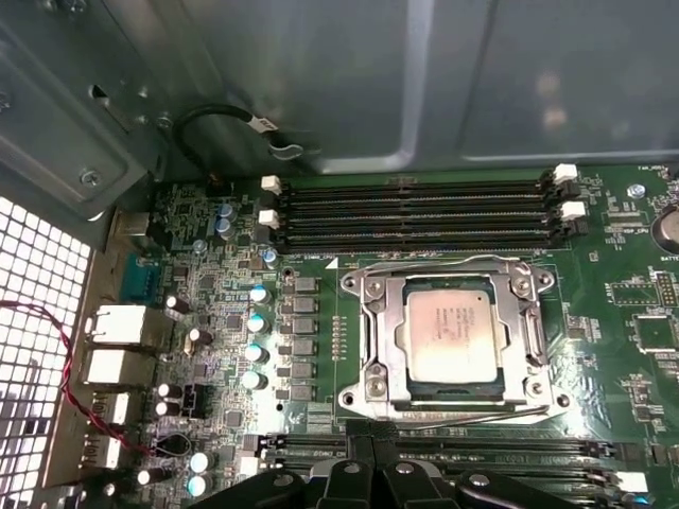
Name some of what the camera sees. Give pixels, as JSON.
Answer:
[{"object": "thin wire lever", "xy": [483, 417]}, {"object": "square window", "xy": [382, 337]}]

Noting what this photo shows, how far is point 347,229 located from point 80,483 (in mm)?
164

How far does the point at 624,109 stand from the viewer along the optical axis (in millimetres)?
183

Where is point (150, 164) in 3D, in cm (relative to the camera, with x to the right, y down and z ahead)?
(-8.7, -4.4, 19.2)

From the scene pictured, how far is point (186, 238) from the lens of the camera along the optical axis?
231 millimetres

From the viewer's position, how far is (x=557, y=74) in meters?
0.166

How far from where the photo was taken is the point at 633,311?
0.632 feet

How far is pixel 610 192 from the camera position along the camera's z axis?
21.4cm

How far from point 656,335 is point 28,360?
0.263 m

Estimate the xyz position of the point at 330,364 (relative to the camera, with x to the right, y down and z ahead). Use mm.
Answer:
(-4, 49, 199)

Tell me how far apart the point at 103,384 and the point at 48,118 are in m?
0.111

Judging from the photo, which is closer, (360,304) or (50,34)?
(50,34)

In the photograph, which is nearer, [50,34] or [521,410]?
[50,34]

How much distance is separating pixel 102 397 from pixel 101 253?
0.216ft

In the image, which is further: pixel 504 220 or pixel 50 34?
pixel 504 220

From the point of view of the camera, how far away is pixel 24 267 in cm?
15.5

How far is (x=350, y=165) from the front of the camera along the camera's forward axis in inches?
9.21

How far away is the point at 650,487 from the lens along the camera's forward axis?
0.553ft
